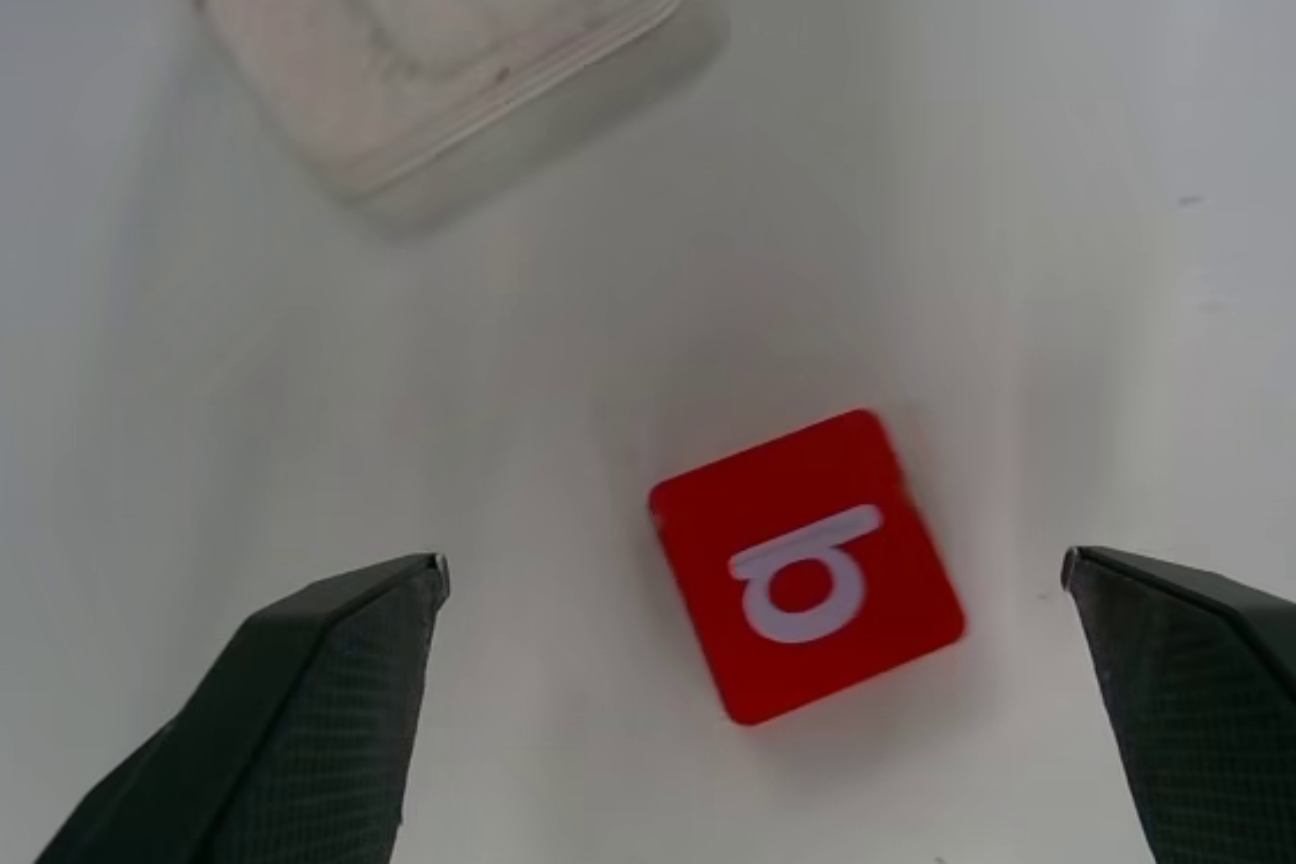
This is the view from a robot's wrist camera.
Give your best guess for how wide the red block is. Maybe 3.1 cm.
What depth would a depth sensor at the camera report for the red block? Estimated at 11.2 cm.
